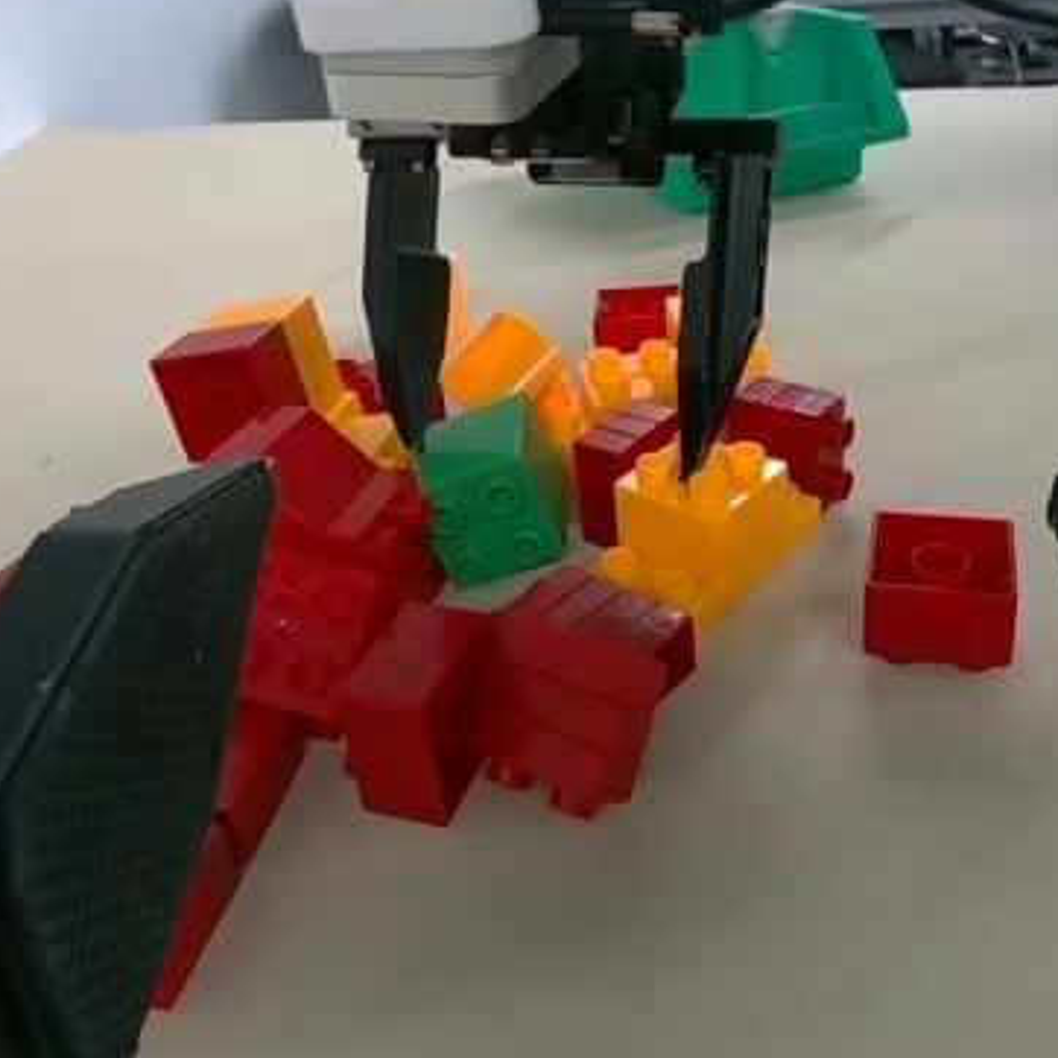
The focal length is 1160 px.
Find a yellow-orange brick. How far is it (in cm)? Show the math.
Position in the image: (711, 524)
Edges: (637, 461), (759, 582)
Span in the image = sqrt((759 - 637)^2 + (582 - 461)^2) = 172 px
Physical span ≈ 4.2 cm
Depth = focal length * physical span / span in the image = 1160 * 4.2 / 172 = 28.3 cm
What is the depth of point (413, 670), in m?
0.219
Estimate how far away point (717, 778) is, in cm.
23.6
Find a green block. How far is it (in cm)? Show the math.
Position in the image: (498, 495)
Edges: (476, 409), (517, 573)
Span in the image = sqrt((517 - 476)^2 + (573 - 409)^2) = 169 px
Physical span ≈ 4.3 cm
Depth = focal length * physical span / span in the image = 1160 * 4.3 / 169 = 29.5 cm
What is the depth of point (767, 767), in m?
0.237
